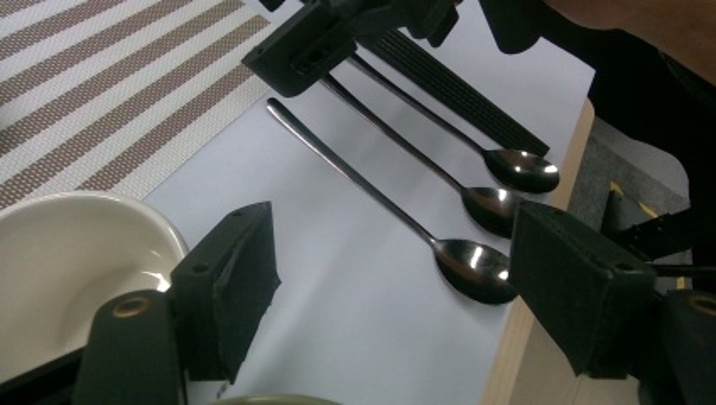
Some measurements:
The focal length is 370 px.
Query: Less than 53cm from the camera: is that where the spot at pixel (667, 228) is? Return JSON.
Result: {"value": false}
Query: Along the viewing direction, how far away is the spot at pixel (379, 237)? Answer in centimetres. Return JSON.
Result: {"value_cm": 21.1}
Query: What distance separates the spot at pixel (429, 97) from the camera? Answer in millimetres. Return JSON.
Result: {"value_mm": 274}
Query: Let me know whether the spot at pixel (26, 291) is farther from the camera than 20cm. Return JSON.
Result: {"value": false}
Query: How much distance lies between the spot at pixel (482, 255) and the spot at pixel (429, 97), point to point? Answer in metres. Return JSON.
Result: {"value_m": 0.128}
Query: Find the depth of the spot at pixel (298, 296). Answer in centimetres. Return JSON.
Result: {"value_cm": 18.3}
